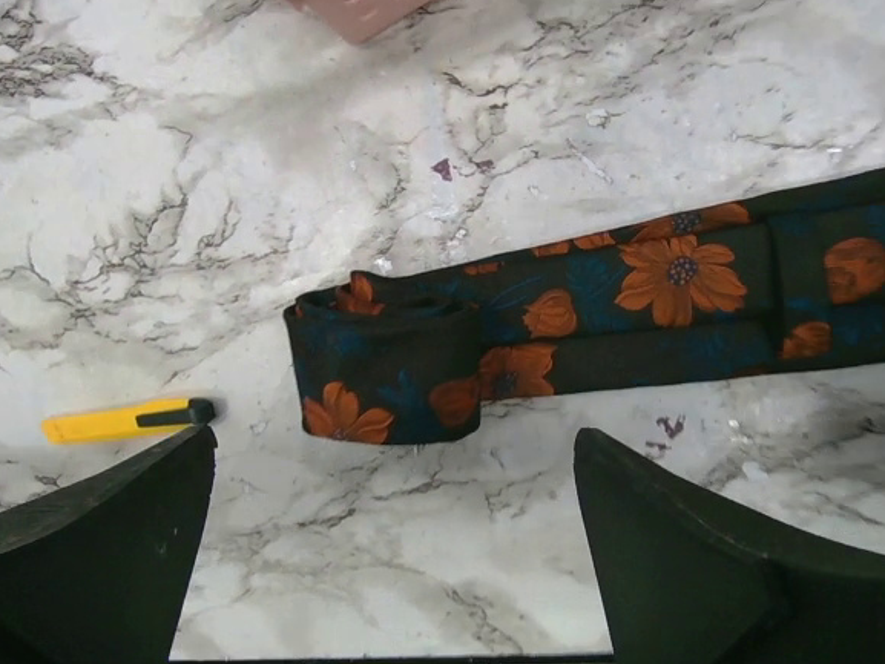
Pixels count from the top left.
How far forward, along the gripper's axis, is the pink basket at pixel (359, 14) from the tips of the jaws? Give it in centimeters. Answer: 15.9 centimeters more.
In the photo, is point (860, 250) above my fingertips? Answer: Yes.
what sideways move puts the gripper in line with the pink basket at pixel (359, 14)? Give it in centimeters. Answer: About 1.6 centimeters left.
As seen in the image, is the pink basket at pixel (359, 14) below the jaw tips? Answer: No.
